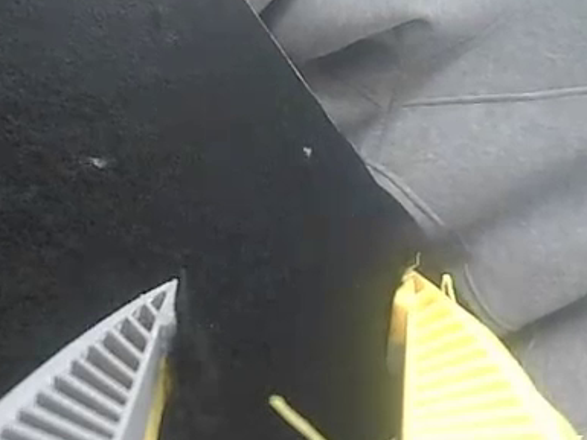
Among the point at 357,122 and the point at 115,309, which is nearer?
the point at 115,309

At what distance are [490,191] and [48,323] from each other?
1.505 feet

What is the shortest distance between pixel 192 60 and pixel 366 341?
176mm

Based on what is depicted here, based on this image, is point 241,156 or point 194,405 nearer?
point 194,405

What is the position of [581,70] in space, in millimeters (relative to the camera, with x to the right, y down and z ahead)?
(221, -115, 538)

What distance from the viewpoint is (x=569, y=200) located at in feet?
1.940

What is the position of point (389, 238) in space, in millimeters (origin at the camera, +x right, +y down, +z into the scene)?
(60, 11, 436)

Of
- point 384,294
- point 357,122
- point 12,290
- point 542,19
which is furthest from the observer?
point 357,122

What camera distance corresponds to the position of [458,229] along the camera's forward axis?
630 mm

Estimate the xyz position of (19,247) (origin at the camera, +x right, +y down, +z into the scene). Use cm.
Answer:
(-9.3, 0.9, 23.1)

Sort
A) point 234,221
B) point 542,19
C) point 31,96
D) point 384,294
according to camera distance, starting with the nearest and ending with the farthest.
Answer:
point 31,96 < point 234,221 < point 384,294 < point 542,19

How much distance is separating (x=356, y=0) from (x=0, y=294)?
458mm

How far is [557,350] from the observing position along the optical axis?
0.645m

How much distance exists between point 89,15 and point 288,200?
13.8cm

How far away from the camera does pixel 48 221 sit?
0.245 metres

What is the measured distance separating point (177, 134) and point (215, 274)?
2.94 inches

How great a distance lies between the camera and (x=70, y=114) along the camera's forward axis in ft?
0.920

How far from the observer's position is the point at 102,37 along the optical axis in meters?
0.322

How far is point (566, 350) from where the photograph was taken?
0.640 metres

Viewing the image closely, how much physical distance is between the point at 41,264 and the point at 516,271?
0.482m

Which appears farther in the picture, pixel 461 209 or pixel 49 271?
pixel 461 209

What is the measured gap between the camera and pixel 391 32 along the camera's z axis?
0.599m

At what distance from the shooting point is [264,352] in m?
0.298
